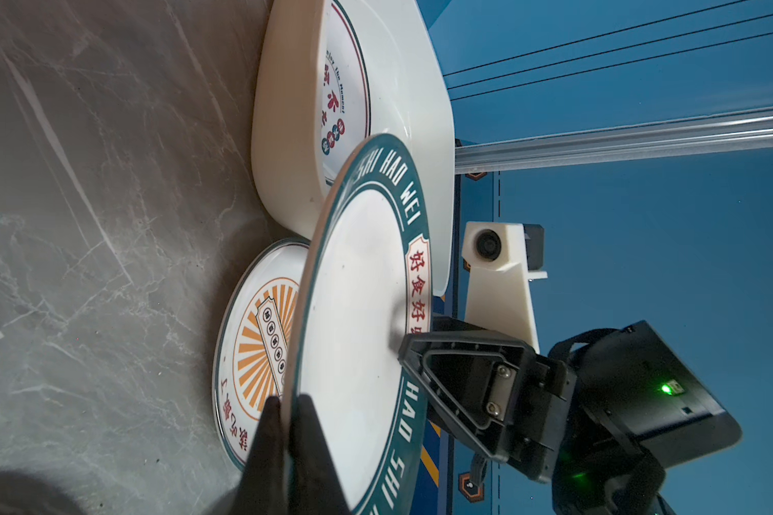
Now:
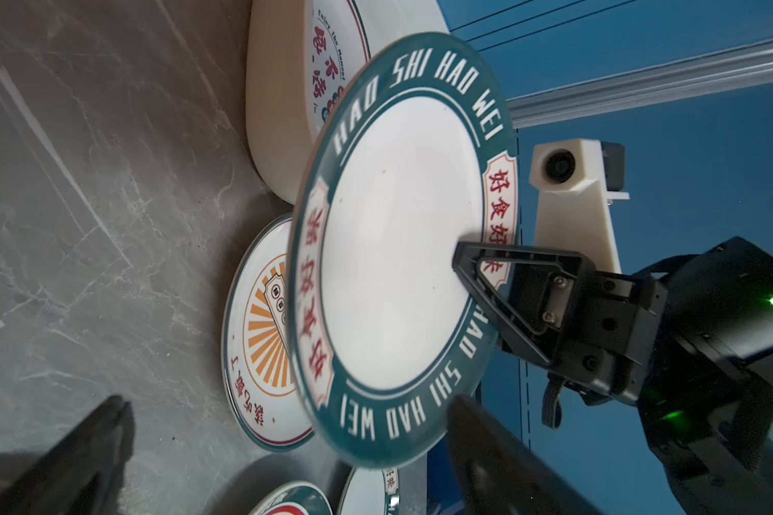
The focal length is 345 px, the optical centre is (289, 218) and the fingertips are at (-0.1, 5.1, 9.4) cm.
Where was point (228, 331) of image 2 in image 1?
[221, 352]
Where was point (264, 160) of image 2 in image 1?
[265, 185]
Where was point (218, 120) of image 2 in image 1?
[224, 144]
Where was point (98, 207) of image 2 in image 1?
[105, 222]
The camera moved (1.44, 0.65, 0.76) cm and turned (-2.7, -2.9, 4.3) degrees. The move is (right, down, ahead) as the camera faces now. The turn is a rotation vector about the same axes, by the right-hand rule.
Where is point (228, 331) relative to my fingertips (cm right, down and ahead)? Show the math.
Match in image 1: (221, 352)
Lens distortion: small
Corrected for the turn = (221, 352) rotated by (2.7, 2.9, -4.3) degrees = (249, 337)
Parallax in x = 249 - 228 = 21 px
Pixels from centre = 249 - 289 = -40 px
Depth = (focal length × move right - pixels from centre × move ahead) / parallax = (345 × 1.44 - (-40) × 0.76) / 21 = (496.8 - (-30.4)) / 21 = 527.2 / 21 = 25.1 cm
Right of the camera ≈ -4.4 cm
Down from the camera ≈ 7.6 cm
From the fingertips = (right, down, depth) - fingertips = (-4.4, 7.6, 25.1) - (-0.1, 5.1, 9.4) = (-4.3, 2.5, 15.7) cm
Would the fingertips close on that exact spot? no
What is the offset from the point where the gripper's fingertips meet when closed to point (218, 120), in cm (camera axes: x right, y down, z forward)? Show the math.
Match in image 1: (224, 144)
Lens distortion: small, but non-square pixels can throw off triangulation
Depth by eye ≈ 28.7 cm
Right of the camera ≈ -5.9 cm
Down from the camera ≈ -7.6 cm
From the fingertips = (right, down, depth) - fingertips = (-5.9, -7.6, 28.7) - (-0.1, 5.1, 9.4) = (-5.8, -12.7, 19.3) cm
Would the fingertips close on that exact spot? no
